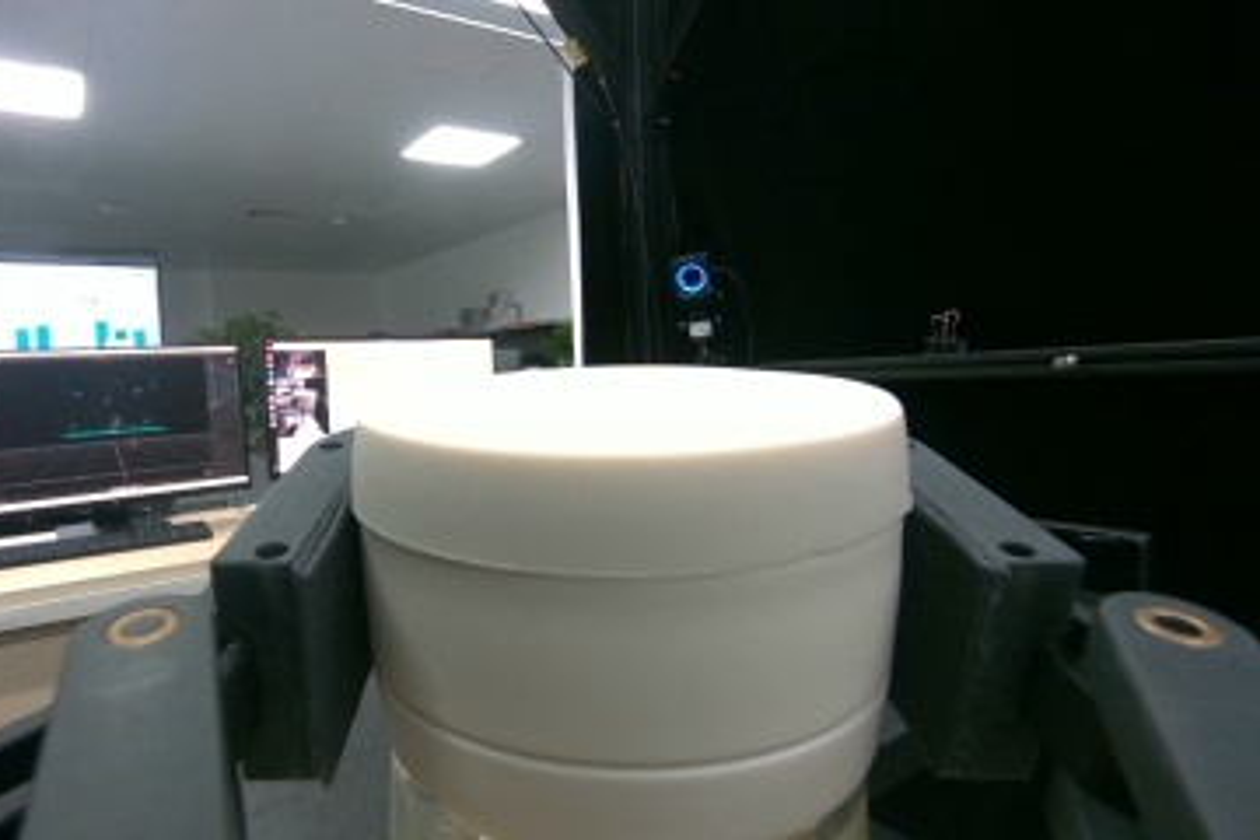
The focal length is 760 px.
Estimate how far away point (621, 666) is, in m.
0.06
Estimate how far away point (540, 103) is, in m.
3.77
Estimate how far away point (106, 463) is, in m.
1.60
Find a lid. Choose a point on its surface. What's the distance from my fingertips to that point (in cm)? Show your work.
Where the fingertips would meet: at (612, 471), depth ≈ 11.4 cm
Lid: at (628, 526), depth ≈ 6.1 cm
Ahead = object depth - fingertip depth = 6.1 - 11.4 = -5.3 cm
Right of the fingertips ≈ -0.3 cm
Down from the fingertips ≈ 0.1 cm
Straight-line distance = sqrt(ahead^2 + right^2 + down^2) = sqrt((-5.3)^2 + (-0.3)^2 + 0.1^2) = 5.3 cm
